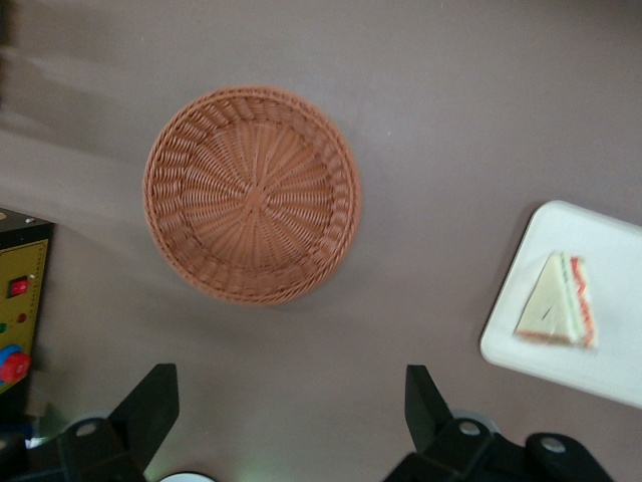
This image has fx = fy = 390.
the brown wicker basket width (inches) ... 11.3
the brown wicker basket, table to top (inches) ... 2.3
